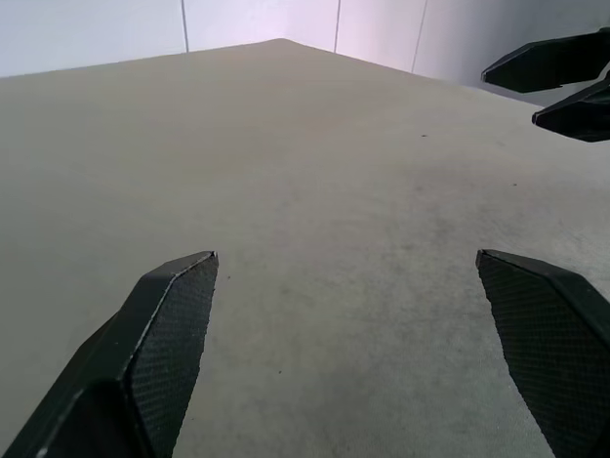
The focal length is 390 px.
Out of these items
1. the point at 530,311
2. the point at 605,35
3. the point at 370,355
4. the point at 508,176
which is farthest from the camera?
the point at 508,176

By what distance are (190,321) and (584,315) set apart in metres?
0.07

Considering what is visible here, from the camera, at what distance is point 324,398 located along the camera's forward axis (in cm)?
14.3

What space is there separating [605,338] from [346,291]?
13.8 cm

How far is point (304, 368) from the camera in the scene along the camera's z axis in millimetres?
154

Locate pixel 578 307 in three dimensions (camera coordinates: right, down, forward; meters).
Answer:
(0.048, 0.014, 0.066)

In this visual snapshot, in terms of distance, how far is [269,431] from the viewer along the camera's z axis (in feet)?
0.43

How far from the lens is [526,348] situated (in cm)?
8.0

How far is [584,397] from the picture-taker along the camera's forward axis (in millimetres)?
64

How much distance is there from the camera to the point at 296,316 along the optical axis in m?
0.18

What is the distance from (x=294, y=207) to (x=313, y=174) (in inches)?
1.97

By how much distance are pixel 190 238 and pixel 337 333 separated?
0.332ft

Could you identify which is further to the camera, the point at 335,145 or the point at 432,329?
the point at 335,145

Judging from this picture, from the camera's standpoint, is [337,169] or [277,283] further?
[337,169]

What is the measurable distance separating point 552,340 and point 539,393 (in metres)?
0.01

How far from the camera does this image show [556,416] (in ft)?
0.23

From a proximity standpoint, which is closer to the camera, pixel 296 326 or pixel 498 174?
pixel 296 326

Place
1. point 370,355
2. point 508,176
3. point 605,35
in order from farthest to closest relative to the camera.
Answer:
point 508,176
point 605,35
point 370,355

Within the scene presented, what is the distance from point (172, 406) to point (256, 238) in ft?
0.51

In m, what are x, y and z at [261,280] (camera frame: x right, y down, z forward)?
(-0.022, 0.026, 0.196)

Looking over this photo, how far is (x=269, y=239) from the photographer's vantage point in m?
0.23

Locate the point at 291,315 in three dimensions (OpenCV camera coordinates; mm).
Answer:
(-6, 40, 178)

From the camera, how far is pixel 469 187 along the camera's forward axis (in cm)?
28.7
